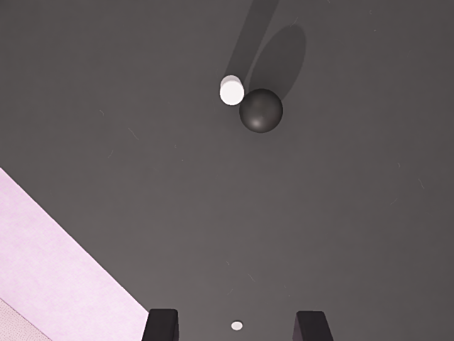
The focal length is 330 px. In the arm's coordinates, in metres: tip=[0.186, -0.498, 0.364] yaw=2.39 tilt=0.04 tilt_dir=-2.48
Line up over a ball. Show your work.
Ball: pixel (261, 111)
Going straight down, the gripper lands at: (226, 116)
Offset right in the image ≈ 0.041 m
Offset up in the image ≈ 0.021 m
Image right, in the arm's axes = (cos(yaw), sin(yaw)) = (cos(2.39), sin(2.39)) = (-0.731, 0.683)
Image up, in the arm's axes = (-sin(yaw), cos(yaw)) = (-0.683, -0.731)
Move = offset right × image right + offset up × image up = 0.041 × (-0.731, 0.683) + 0.021 × (-0.683, -0.731) = (-0.044, 0.013) m
Target = tip + move = (0.186, -0.498) + (-0.044, 0.013) = (0.142, -0.485) m
Distance to move = √((-0.044)² + 0.013²) = 0.046 m
Lined up already (within 0.02 m)? 0.046 ≥ 0.02, so no
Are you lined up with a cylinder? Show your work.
Cylinder: pixel (231, 90)
Going straight down, the gripper lands at: (226, 116)
Offset right in the image ≈ 0.004 m
Offset up in the image ≈ 0.044 m
Image right, in the arm's axes = (cos(yaw), sin(yaw)) = (cos(2.39), sin(2.39)) = (-0.731, 0.683)
Image up, in the arm's axes = (-sin(yaw), cos(yaw)) = (-0.683, -0.731)
Move = offset right × image right + offset up × image up = 0.004 × (-0.731, 0.683) + 0.044 × (-0.683, -0.731) = (-0.033, -0.029) m
Target = tip + move = (0.186, -0.498) + (-0.033, -0.029) = (0.153, -0.527) m
Distance to move = √((-0.033)² + (-0.029)²) = 0.044 m
Lined up (within 0.02 m)? 0.044 ≥ 0.02, so no
